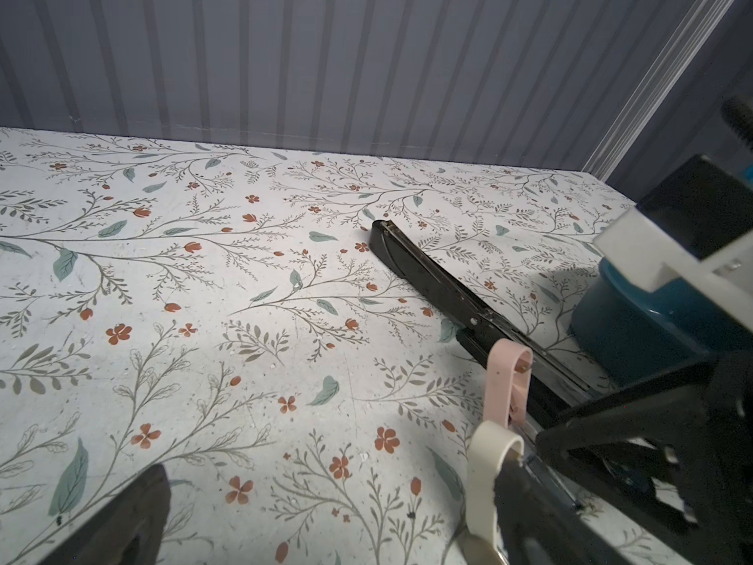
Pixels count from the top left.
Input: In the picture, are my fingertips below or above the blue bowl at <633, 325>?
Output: below
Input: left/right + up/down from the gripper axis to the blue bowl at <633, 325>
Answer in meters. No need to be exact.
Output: 0.24 meters right / 0.05 meters down
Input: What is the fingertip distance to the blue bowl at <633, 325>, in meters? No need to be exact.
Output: ~0.29 meters
